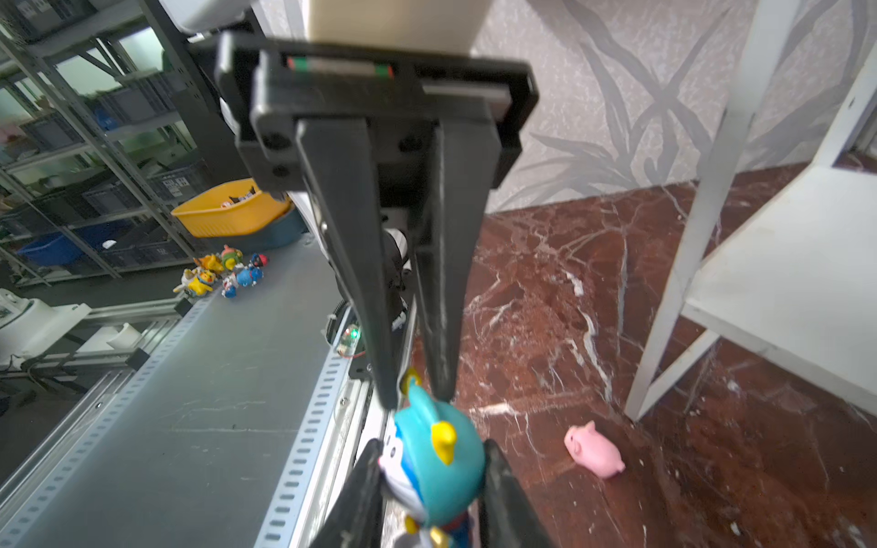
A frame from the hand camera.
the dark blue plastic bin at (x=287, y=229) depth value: 73.1 centimeters.
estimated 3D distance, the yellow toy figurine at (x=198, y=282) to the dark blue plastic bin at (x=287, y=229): 21.2 centimeters.
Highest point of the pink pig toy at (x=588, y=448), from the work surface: 2.6 centimeters.
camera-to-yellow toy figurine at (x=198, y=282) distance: 66.7 centimeters.
